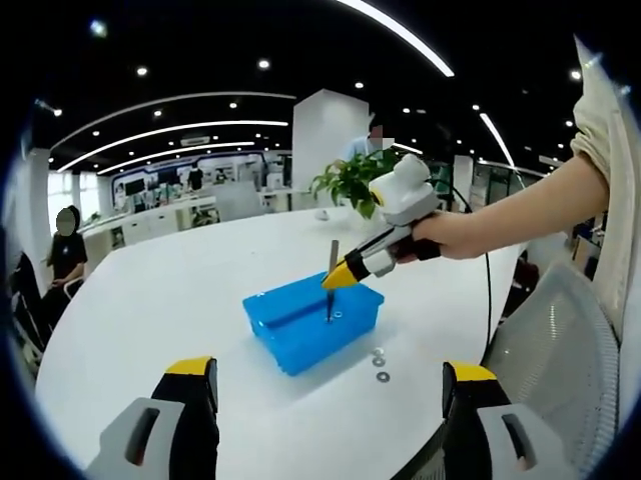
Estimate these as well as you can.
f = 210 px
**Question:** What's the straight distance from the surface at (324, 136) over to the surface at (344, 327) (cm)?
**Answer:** 307.8 centimeters

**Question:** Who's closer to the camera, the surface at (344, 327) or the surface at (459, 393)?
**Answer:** the surface at (459, 393)

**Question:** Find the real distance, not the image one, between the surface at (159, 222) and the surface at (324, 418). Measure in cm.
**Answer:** 270.0 centimeters

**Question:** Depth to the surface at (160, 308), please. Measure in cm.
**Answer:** 31.2 centimeters

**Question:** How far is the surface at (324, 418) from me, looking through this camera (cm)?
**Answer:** 17.2 centimeters

